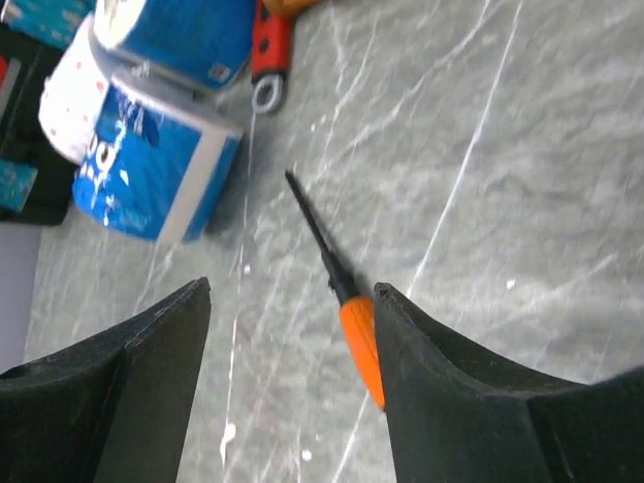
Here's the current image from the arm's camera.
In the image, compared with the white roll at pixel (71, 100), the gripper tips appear lower.
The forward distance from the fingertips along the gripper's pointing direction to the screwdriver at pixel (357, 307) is 5 cm.
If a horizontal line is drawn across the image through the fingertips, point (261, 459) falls below it.
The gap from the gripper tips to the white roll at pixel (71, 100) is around 36 cm.
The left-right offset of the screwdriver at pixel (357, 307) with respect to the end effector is 4 cm right.
